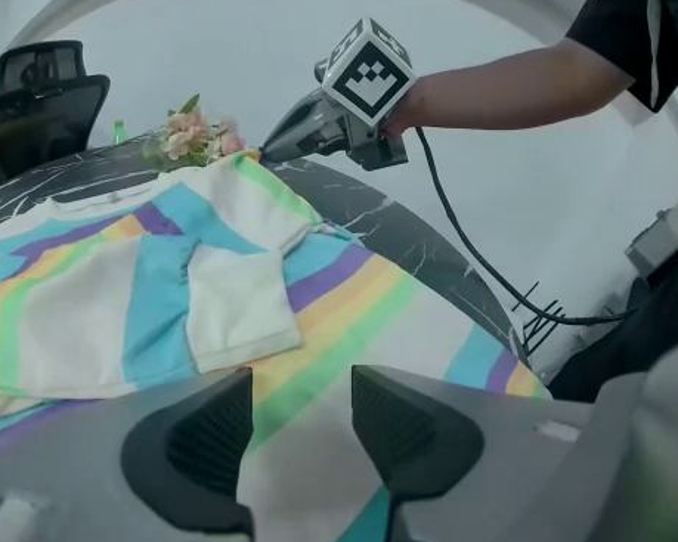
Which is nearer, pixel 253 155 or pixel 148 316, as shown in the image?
pixel 148 316

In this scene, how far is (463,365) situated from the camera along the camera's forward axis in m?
0.16

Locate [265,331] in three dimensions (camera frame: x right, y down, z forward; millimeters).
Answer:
(-42, 35, 122)

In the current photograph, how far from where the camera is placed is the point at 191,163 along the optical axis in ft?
0.83

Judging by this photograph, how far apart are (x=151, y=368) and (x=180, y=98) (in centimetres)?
106.6

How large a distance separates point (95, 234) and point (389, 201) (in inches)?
17.55

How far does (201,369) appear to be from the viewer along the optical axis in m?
0.10

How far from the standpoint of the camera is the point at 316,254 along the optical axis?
0.689 feet

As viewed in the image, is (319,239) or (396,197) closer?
(319,239)

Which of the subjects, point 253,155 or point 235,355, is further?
point 253,155

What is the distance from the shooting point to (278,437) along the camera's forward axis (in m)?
0.10

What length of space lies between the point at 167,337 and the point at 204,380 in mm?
44

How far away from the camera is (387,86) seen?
0.17m

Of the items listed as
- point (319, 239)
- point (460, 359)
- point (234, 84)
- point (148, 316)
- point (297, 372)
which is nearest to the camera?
point (148, 316)

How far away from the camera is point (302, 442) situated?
98mm

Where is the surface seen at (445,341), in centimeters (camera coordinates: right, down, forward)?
(8.7, 5.7, 17.4)

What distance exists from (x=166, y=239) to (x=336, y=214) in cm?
22.6

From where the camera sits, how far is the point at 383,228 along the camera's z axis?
32.3cm

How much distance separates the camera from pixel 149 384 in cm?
7.5

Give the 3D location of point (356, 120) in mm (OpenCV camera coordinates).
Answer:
(22, -151, 200)

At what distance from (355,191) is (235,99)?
2.099 feet

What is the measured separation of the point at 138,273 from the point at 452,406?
0.16 m

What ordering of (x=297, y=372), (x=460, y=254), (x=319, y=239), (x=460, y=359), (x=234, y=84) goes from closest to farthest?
(x=297, y=372)
(x=460, y=359)
(x=319, y=239)
(x=460, y=254)
(x=234, y=84)
